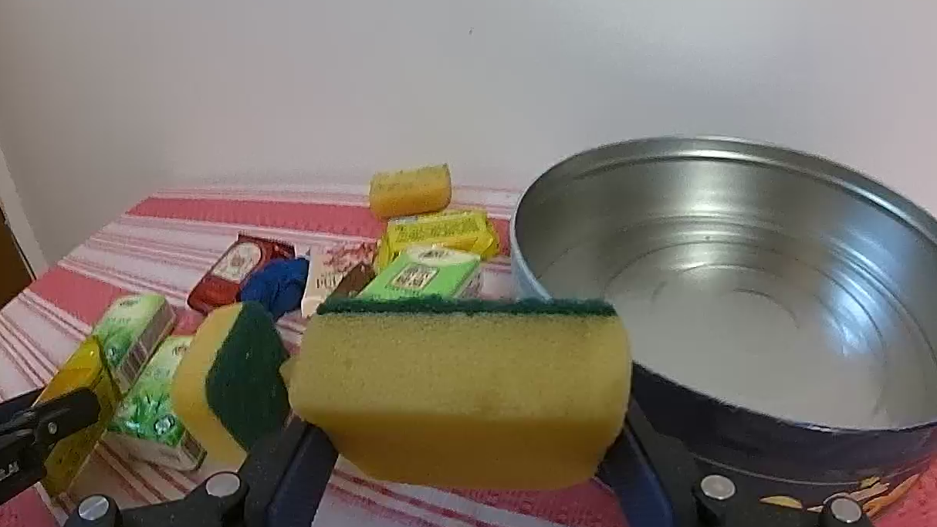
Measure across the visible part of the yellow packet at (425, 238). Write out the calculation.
Actual span ≈ 7.7 cm
Opposite edges: (378, 245), (495, 230)
Apparent span = √((495 − 378)² + (245 − 230)²) = 118 px
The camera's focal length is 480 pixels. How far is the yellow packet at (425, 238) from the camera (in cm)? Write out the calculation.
Distance from the camera = focal length × actual span ÷ apparent span = 480 × 7.7 ÷ 118 = 31.3 cm
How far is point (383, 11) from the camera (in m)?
0.365
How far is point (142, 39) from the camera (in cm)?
47.1
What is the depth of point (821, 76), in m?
0.266
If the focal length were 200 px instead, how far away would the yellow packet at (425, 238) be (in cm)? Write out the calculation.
Distance from the camera = focal length × actual span ÷ apparent span = 200 × 7.7 ÷ 118 = 13.1 cm
